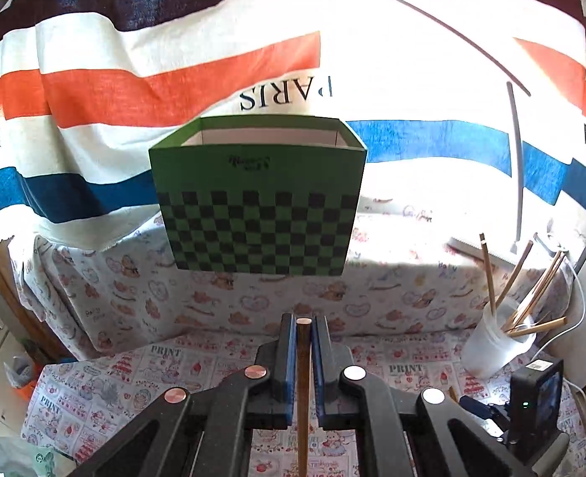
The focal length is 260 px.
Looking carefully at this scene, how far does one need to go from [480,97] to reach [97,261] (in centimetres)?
56.0

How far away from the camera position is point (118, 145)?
22.6 cm

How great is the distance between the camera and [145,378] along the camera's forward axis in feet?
0.917

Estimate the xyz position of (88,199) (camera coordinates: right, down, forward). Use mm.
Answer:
(-256, -54, 247)

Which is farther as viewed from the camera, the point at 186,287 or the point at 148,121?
the point at 186,287

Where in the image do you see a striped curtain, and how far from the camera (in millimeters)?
[133, 80], 188 millimeters

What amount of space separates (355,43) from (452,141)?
0.189 meters

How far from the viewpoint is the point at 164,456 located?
0.130 ft

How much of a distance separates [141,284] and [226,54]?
295 mm

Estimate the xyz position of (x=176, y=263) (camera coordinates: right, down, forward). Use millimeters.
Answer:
(-122, 25, 249)

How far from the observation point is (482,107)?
24.6 cm

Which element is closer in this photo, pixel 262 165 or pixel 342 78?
pixel 262 165

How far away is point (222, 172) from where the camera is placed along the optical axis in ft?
0.621

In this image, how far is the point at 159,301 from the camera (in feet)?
1.004

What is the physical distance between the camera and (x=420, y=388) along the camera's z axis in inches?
10.76

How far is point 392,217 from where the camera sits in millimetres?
356

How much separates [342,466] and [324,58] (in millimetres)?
485

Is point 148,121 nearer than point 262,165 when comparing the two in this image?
No
